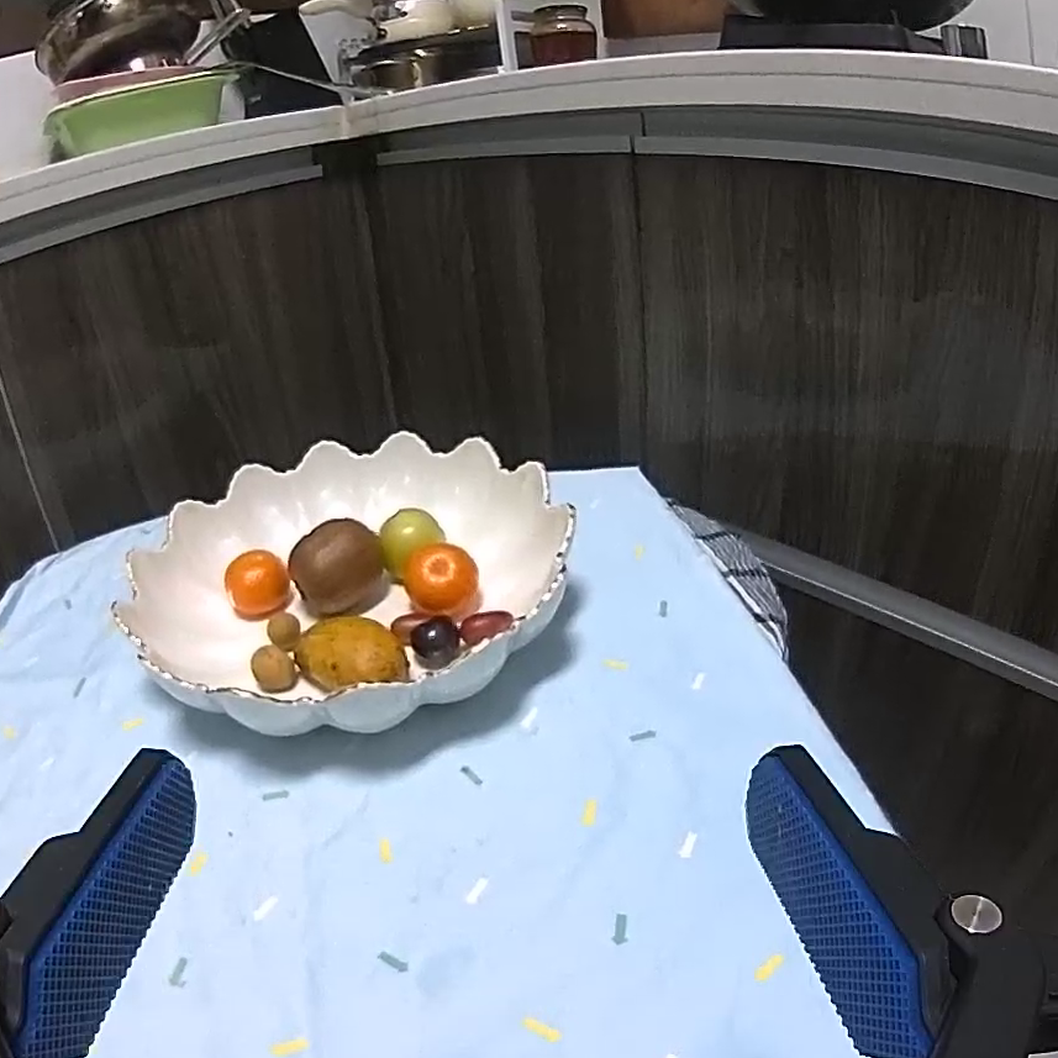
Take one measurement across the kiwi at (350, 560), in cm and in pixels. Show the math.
True size: about 5.9 cm
Endpoints: (298, 587), (380, 546)
Size in pixels = sqrt((380 - 298)^2 + (587 - 546)^2) = 92 px
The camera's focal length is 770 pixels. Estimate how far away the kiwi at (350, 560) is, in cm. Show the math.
Distance = focal length * true size / size in pixels = 770 * 5.9 / 92 = 49.4 cm
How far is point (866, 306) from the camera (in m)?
0.449
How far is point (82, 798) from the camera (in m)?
0.375
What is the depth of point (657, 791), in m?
0.348
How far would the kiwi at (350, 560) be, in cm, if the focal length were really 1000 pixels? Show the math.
Distance = focal length * true size / size in pixels = 1000 * 5.9 / 92 = 64.1 cm
